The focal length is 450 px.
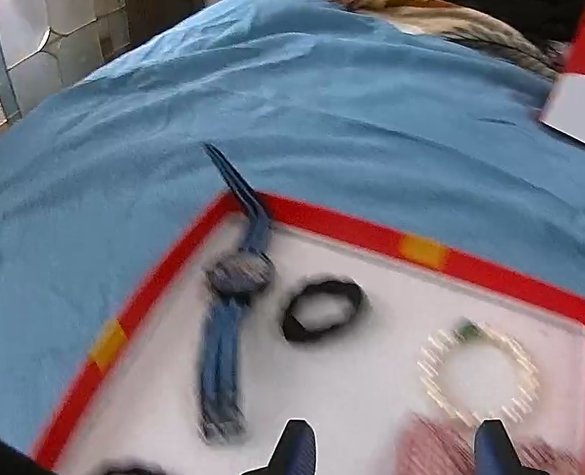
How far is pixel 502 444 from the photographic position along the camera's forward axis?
91 millimetres

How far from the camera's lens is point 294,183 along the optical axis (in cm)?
34.7

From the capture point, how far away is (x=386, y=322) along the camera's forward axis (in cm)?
25.4

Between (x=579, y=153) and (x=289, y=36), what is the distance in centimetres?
36.5

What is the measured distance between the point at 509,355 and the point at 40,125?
0.501m

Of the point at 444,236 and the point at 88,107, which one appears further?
the point at 88,107

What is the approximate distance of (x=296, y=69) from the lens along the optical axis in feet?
1.609

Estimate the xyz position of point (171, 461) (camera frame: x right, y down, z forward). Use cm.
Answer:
(-6.5, 10.5, 19.7)

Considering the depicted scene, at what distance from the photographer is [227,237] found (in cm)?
30.3

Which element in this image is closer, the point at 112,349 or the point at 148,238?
the point at 112,349

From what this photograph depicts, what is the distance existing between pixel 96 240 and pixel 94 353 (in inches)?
4.64

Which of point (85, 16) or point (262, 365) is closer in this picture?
point (262, 365)

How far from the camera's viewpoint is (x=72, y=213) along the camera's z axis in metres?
0.331

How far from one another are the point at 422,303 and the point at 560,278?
11.6 cm

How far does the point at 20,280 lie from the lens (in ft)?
0.942

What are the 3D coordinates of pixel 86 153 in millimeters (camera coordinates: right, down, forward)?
(-194, -83, 384)

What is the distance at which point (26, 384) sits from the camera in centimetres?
23.2

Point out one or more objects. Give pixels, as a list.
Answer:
- black hair tie [324, 311]
